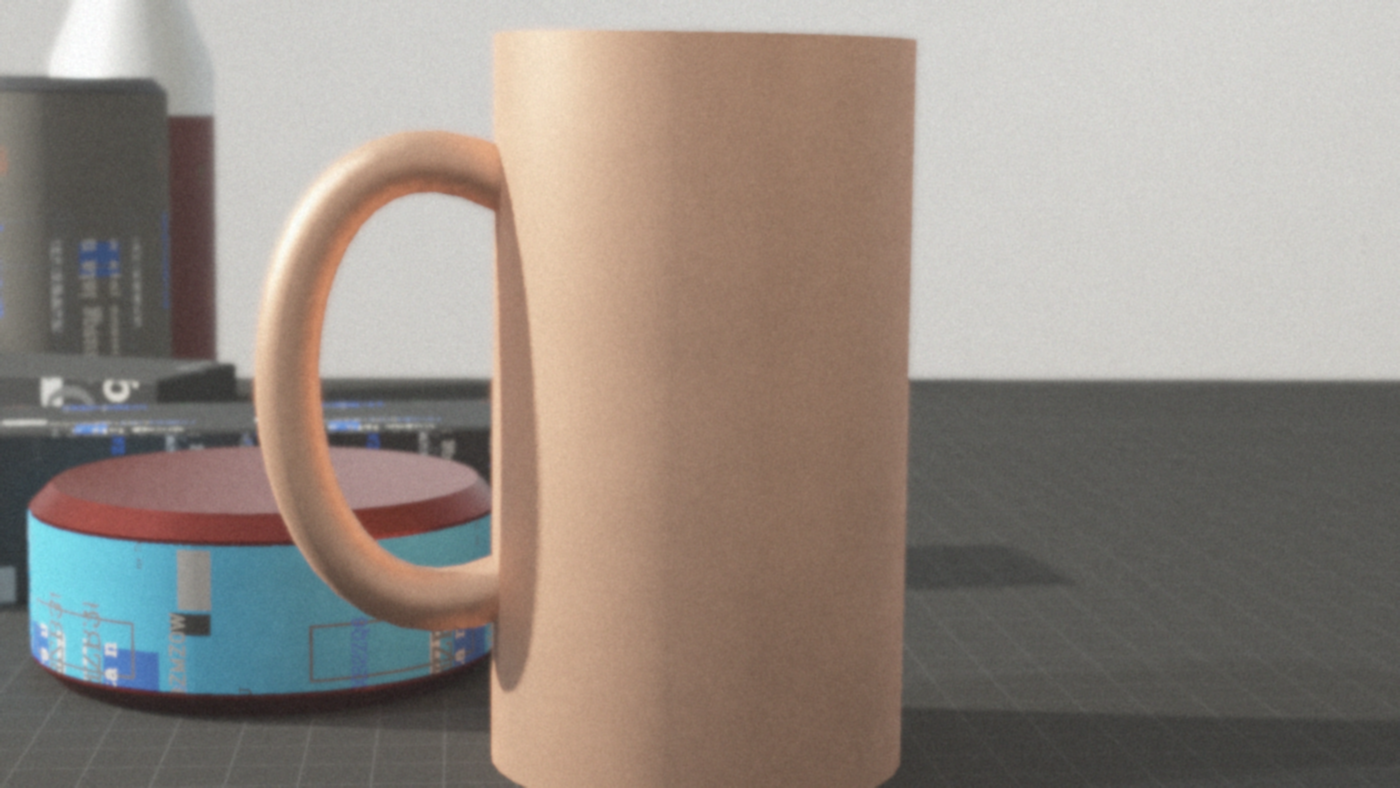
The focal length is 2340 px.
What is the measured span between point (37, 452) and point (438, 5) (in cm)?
262.5

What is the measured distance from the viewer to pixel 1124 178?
8.937 ft

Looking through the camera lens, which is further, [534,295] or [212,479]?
[212,479]

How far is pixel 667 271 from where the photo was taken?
33.7 cm

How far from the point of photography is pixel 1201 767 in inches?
14.77

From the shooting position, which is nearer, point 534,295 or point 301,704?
point 534,295

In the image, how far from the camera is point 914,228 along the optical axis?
9.281ft

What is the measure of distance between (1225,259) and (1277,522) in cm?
214.6

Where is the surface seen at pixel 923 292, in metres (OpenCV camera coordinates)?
(0.271, -0.123, 2.833)

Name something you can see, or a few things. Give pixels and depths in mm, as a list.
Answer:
- mug [656, 403]: 340 mm

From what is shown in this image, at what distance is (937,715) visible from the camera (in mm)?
405

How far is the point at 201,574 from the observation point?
391 millimetres

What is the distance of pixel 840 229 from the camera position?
343 mm

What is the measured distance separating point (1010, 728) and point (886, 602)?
0.051 meters

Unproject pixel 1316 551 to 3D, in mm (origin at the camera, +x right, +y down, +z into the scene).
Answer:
(148, 38, 561)

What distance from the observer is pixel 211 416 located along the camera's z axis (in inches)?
19.94

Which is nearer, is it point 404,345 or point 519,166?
point 519,166
